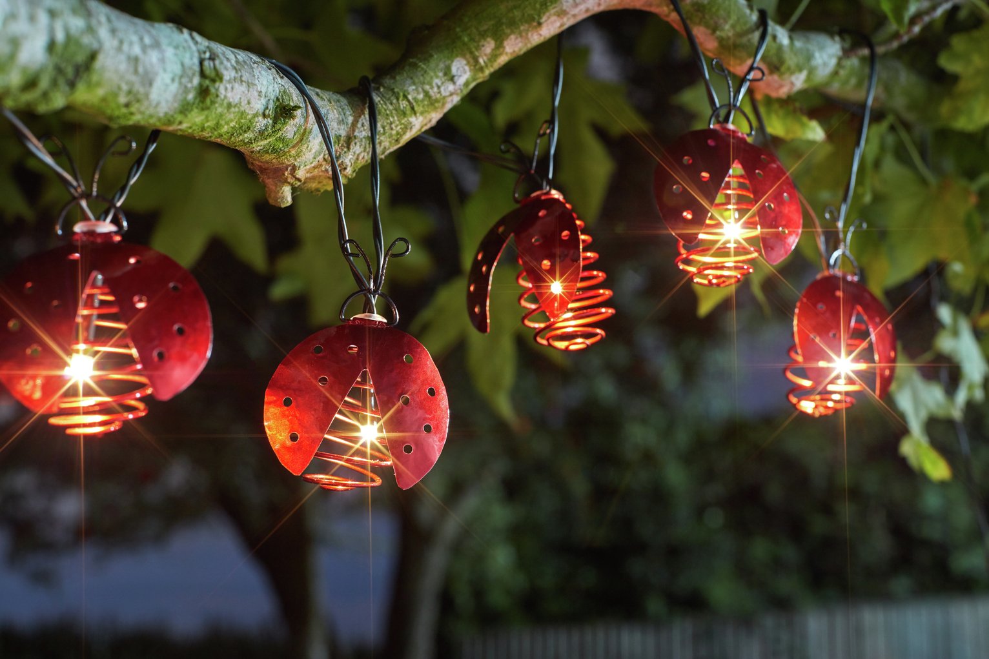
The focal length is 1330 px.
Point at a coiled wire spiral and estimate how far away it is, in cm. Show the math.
Position in the image: (108, 369)
Opposite edges: (100, 434), (102, 276)
Apparent span = sqrt((102 - 100)^2 + (434 - 276)^2) = 158 px
Physical span ≈ 5.2 cm
Depth = focal length * physical span / apparent span = 1330 * 5.2 / 158 = 43.8 cm
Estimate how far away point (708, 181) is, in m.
0.456
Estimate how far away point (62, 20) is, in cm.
33.6
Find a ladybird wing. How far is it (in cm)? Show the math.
Position in the image: (410, 403)
Opposite edges: (396, 330), (418, 482)
Apparent span = sqrt((418 - 396)^2 + (482 - 330)^2) = 154 px
Physical span ≈ 4.7 cm
Depth = focal length * physical span / apparent span = 1330 * 4.7 / 154 = 40.6 cm
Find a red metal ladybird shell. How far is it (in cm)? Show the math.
Position in the image: (331, 384)
Opposite edges: (266, 390), (448, 404)
Apparent span = sqrt((448 - 266)^2 + (404 - 390)^2) = 183 px
Physical span ≈ 5.6 cm
Depth = focal length * physical span / apparent span = 1330 * 5.6 / 183 = 40.7 cm
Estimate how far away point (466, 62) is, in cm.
47.1
